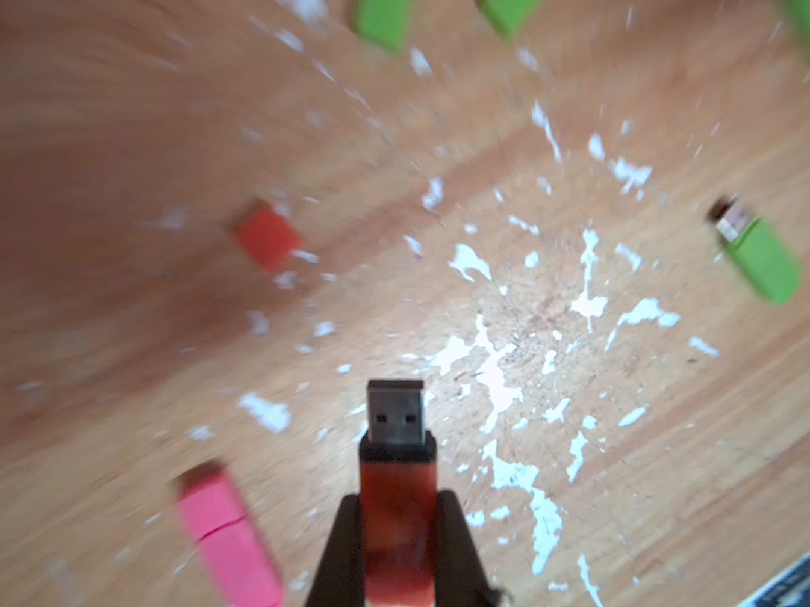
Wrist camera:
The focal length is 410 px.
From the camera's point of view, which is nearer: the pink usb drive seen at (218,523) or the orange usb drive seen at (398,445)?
orange usb drive
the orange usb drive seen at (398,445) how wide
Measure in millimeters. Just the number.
15
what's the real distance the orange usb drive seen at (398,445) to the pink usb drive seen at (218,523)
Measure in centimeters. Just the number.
10.9
